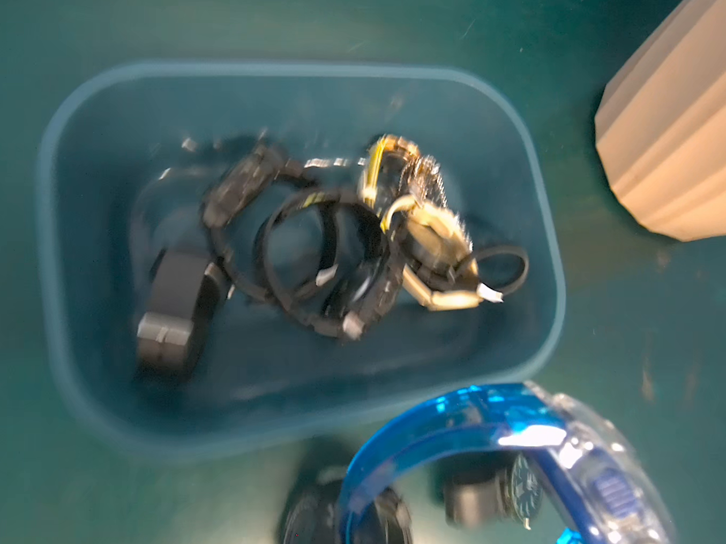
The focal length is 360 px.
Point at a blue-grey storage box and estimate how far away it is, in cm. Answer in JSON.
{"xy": [280, 384], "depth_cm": 21.1}
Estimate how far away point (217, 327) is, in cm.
20.7
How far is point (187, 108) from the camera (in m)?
0.170
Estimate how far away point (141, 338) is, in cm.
15.2
